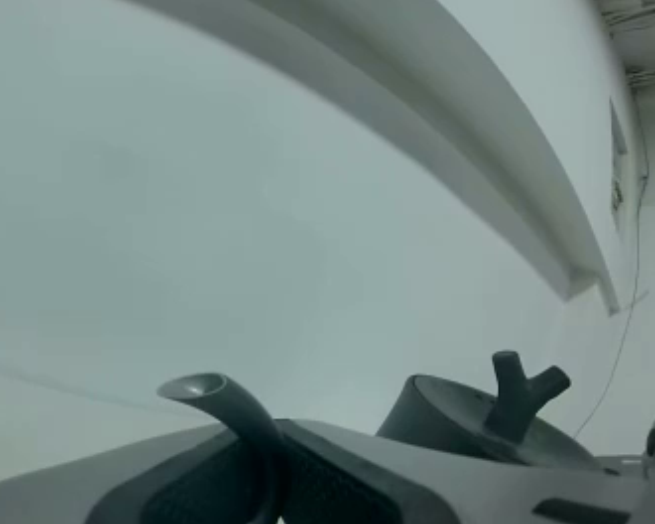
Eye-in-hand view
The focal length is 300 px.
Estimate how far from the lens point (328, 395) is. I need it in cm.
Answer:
about 55.3 centimeters
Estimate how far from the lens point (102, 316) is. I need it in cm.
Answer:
about 33.2 centimeters
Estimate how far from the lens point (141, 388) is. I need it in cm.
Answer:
about 36.9 centimeters
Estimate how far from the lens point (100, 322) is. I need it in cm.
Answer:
about 33.1 centimeters
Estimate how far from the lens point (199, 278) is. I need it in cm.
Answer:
about 40.2 centimeters
